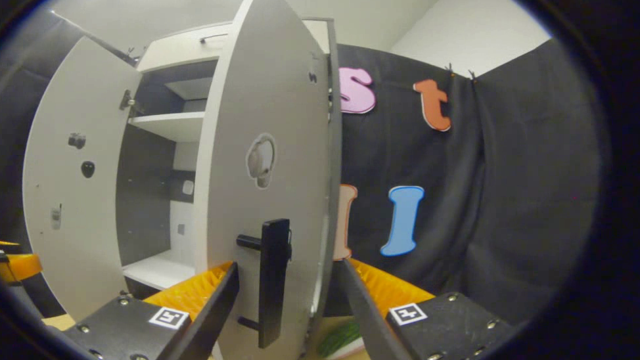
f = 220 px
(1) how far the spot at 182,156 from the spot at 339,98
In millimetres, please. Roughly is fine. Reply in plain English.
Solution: Somewhere around 607mm.
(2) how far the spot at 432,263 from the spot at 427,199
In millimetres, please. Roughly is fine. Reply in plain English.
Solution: Somewhere around 344mm.
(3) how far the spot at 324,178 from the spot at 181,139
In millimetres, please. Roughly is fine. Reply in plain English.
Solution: Somewhere around 552mm.
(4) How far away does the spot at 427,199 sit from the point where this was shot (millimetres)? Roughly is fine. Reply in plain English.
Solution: Looks like 786mm.
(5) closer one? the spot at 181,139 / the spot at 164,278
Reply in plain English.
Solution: The spot at 164,278 is closest.
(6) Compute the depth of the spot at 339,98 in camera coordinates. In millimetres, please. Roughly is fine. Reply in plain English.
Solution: I'd say 380mm.
